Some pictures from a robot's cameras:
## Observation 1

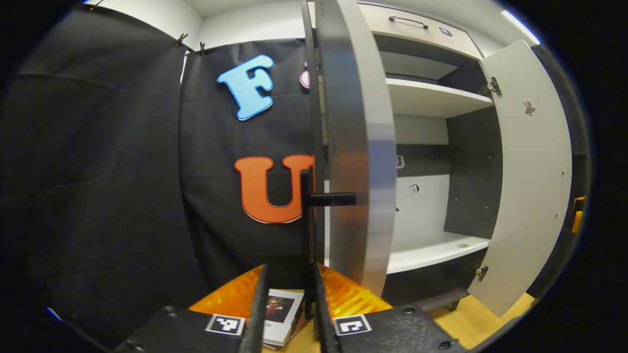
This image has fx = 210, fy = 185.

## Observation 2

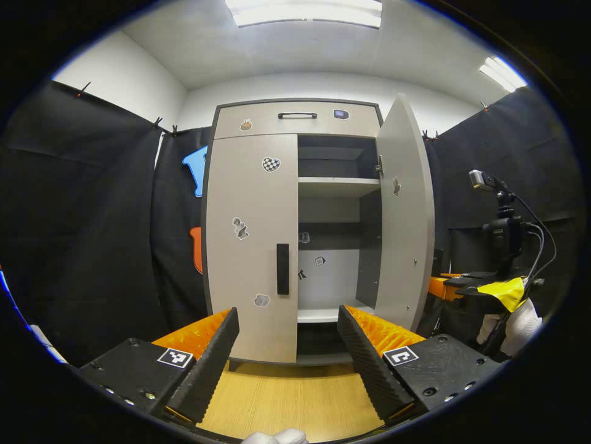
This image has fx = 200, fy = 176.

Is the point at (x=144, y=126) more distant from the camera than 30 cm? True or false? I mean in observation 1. true
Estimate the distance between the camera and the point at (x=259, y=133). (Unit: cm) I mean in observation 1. 73.3 cm
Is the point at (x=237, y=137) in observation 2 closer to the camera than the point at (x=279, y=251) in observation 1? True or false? true
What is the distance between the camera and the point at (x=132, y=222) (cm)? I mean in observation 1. 44.7 cm
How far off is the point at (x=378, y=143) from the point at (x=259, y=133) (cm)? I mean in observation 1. 69.7 cm
